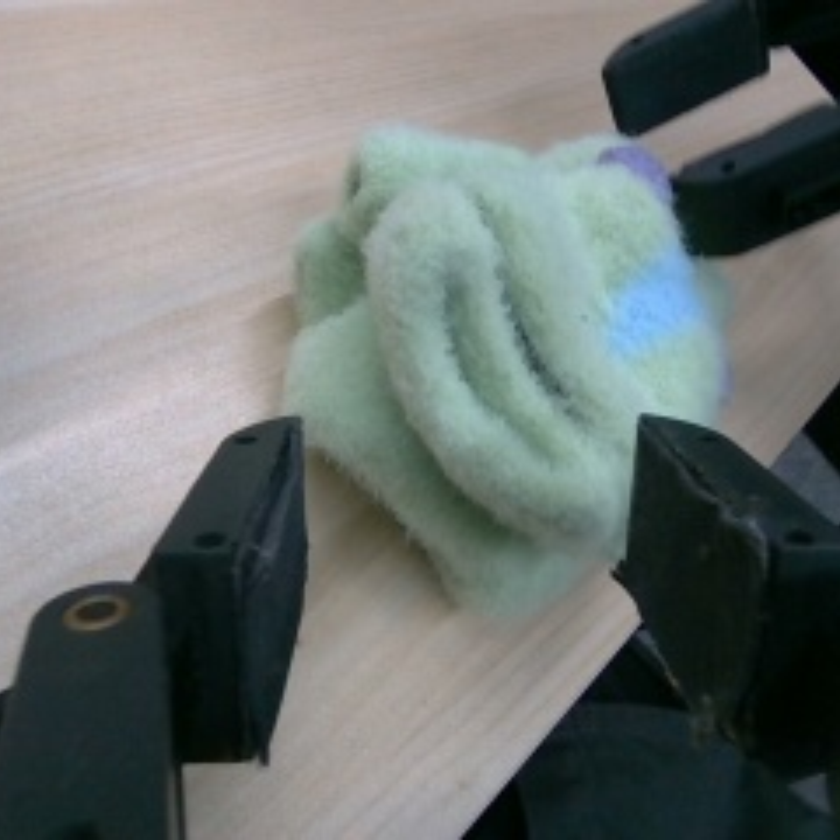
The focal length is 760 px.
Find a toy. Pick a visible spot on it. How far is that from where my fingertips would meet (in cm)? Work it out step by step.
Where the fingertips would meet: at (478, 470), depth ≈ 11.4 cm
Toy: at (512, 358), depth ≈ 12.9 cm
Forward = object depth - fingertip depth = 12.9 - 11.4 = 1.5 cm
Right of the fingertips ≈ 0.7 cm
Down from the fingertips ≈ -1.8 cm
Distance = √(forward² + right² + down²) = √(1.5² + 0.7² + (-1.8)²) = 2.4 cm
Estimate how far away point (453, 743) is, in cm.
13.9
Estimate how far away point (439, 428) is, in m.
0.127
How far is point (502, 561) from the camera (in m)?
0.141
